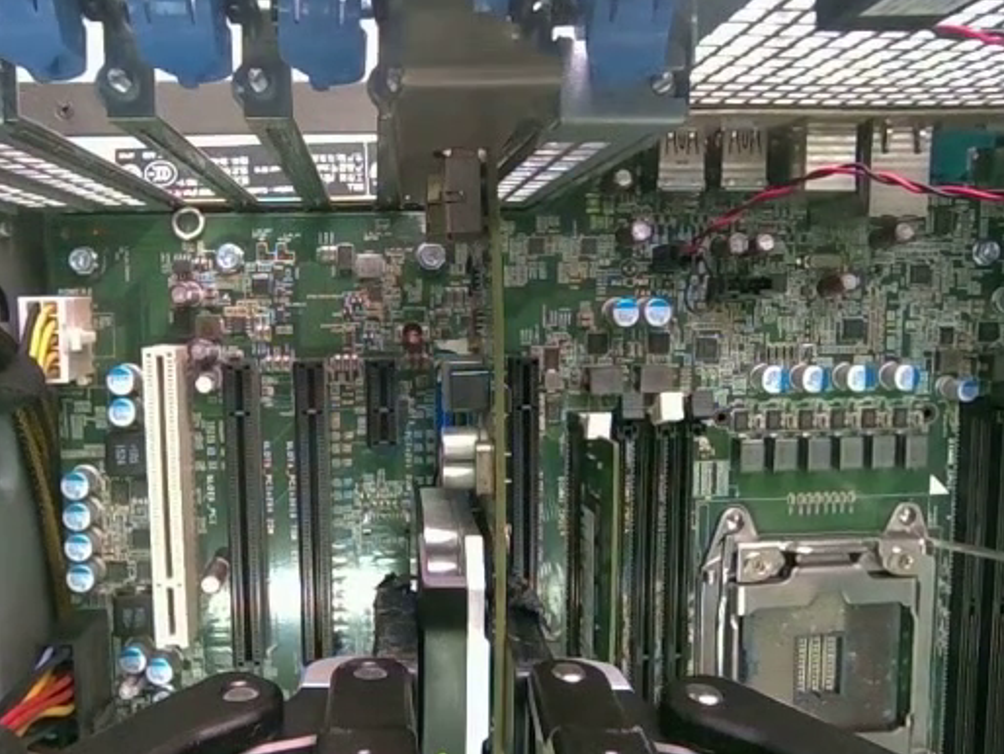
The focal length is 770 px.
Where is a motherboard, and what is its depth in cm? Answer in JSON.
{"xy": [737, 399], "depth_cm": 23.4}
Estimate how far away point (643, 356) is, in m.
0.23
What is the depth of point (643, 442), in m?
0.23
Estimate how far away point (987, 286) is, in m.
0.23
